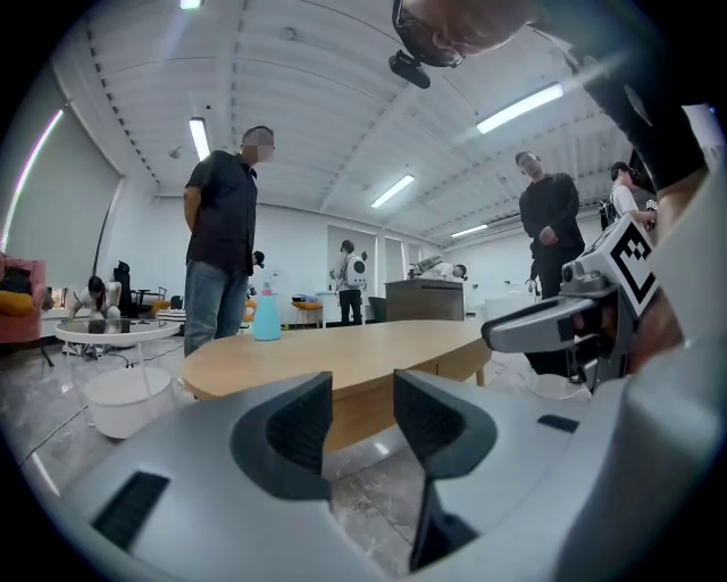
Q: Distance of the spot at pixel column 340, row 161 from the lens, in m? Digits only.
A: 2.404
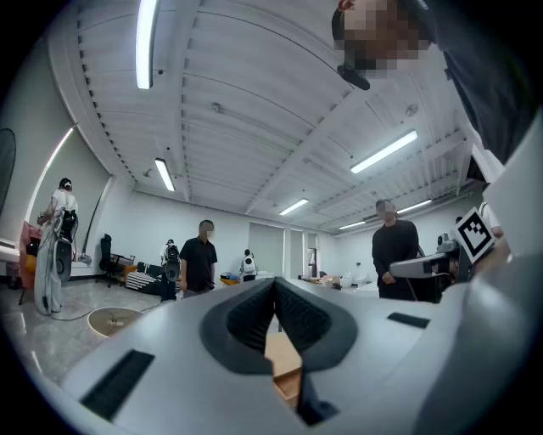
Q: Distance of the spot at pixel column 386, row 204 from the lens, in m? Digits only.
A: 1.062
